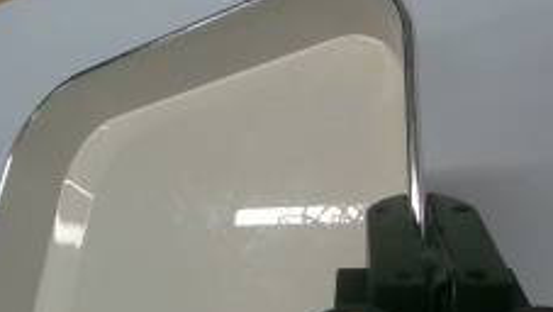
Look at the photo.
I want to know how far point (215, 1) is from the camera.
=> 338 millimetres
Say the depth of point (532, 40).
=> 190 millimetres
At what distance from the camera does point (473, 162) appear?
=> 180 millimetres
Answer this for the image: point (18, 125) closer to the camera than point (40, 15)?
=> Yes
checking depth order, point (8, 106) or point (537, 286) nearer the camera?
=> Point (537, 286)
Not the pixel distance, the real one: how far is point (18, 125) from point (473, 162)?
=> 346 millimetres
